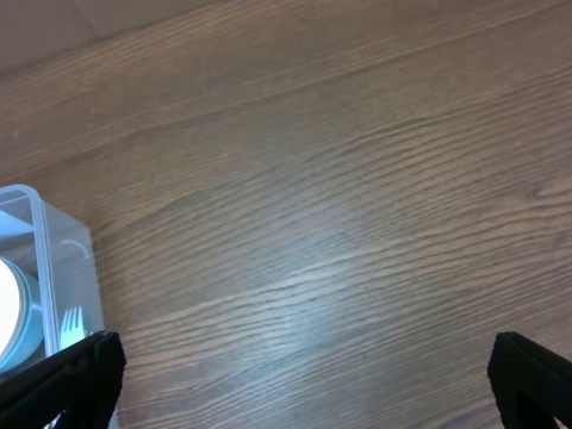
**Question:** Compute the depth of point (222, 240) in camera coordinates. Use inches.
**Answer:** about 16.3 in

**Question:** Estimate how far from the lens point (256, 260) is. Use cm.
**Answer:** about 40.3 cm

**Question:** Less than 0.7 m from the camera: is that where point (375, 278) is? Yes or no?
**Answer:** yes

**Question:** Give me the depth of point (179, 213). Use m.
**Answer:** about 0.429 m

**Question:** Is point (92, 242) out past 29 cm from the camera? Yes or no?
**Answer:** yes

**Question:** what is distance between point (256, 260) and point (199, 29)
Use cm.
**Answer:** about 31.7 cm

